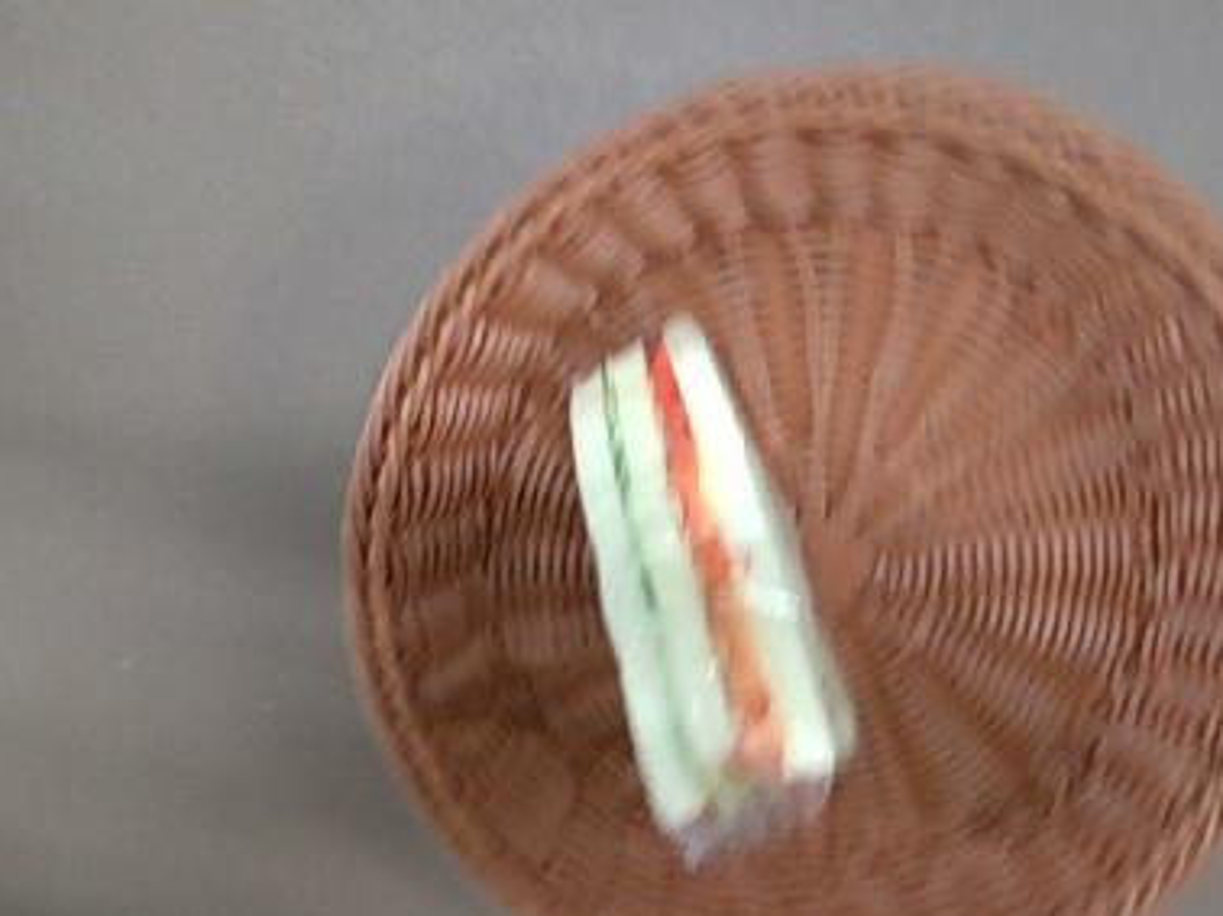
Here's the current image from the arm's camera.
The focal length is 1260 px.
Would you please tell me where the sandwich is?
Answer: The sandwich is lying in the wicker basket.
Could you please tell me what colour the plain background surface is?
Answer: The background surface is grey.
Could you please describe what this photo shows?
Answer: A round, brown wicker basket sits on a plain grey surface, seen from above. Inside it is a sandwich with pale bread and layers of red and green filling, which looks to be wrapped in clear plastic. The image is slightly blurry, and the basket is cut off at the right and bottom edges.
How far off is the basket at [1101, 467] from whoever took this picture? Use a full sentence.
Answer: The photo places the basket at [1101, 467] at a depth of 0.401 metres.
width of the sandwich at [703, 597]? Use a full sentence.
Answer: To fit around the sandwich at [703, 597], the fingers should spread 0.057 metres.
